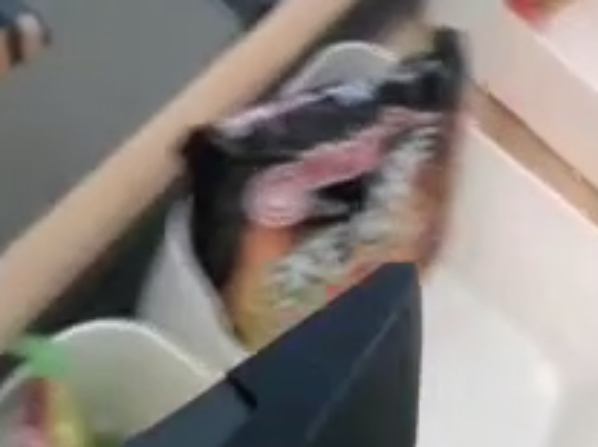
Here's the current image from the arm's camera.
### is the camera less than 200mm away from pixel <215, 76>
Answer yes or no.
no

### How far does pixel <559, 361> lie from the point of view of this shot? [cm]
approx. 44.1cm

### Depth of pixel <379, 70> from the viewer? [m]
approx. 0.379m

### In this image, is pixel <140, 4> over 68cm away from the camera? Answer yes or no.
yes

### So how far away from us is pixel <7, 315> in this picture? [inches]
approx. 13.1in

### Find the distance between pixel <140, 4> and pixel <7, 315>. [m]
approx. 1.308m

